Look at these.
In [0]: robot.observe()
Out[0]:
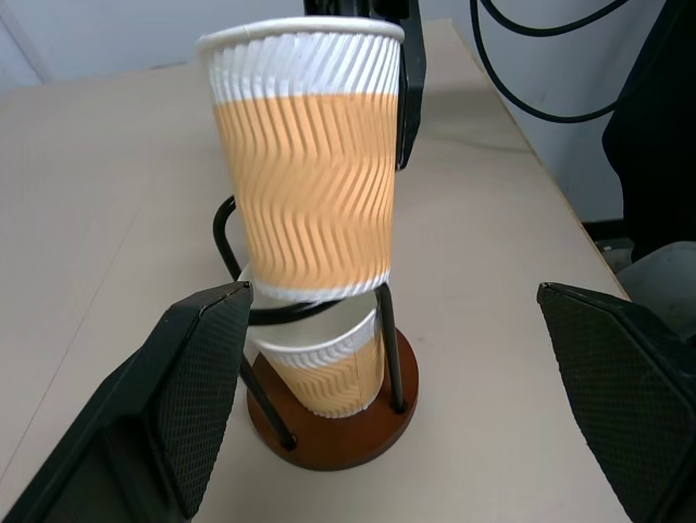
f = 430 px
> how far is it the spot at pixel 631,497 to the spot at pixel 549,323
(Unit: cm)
approx. 3.9 cm
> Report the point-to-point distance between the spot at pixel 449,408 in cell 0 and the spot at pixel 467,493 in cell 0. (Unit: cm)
approx. 4.5 cm
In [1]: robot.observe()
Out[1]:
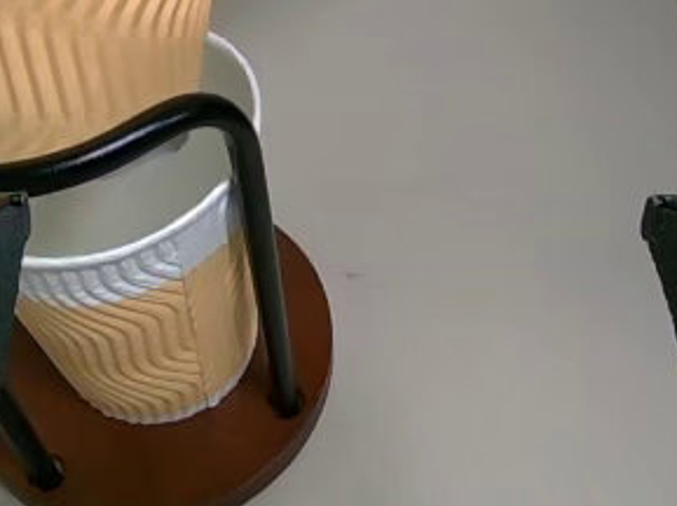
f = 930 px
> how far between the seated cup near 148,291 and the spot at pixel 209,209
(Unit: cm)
approx. 2.0 cm
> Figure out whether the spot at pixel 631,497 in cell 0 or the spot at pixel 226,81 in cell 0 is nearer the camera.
the spot at pixel 631,497 in cell 0
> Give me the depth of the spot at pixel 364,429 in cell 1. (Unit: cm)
approx. 25.4 cm
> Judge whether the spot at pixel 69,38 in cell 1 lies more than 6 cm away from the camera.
yes
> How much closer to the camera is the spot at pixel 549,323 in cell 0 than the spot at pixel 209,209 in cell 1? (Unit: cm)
6.3 cm
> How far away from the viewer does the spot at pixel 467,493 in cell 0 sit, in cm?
approx. 21.9 cm
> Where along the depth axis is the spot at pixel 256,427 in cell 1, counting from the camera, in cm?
approx. 22.4 cm
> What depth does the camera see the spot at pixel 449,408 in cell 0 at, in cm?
approx. 24.7 cm
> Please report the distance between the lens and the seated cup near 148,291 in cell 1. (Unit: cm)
approx. 17.0 cm
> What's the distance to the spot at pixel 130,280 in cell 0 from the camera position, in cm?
approx. 34.7 cm
